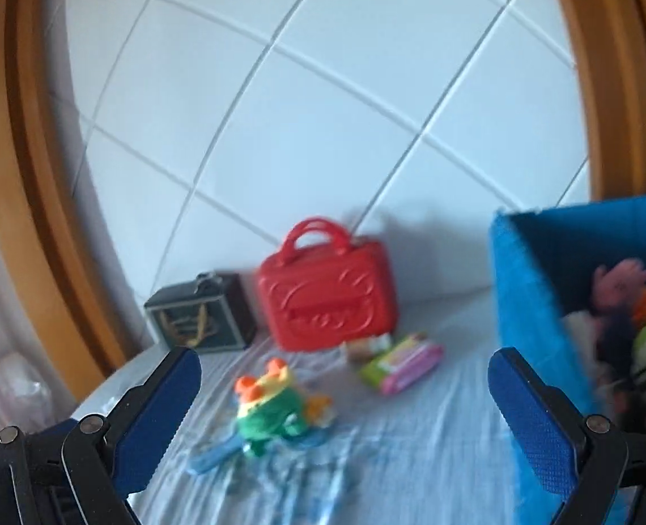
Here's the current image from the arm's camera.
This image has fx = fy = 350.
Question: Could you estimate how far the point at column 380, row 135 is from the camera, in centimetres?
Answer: The point at column 380, row 135 sits about 75.0 cm away.

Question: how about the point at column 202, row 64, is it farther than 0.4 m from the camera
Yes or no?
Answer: Yes

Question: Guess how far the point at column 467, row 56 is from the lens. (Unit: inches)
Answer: Approximately 25.5 in.

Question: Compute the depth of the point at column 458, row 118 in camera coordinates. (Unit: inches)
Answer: Somewhere near 27.9 in.

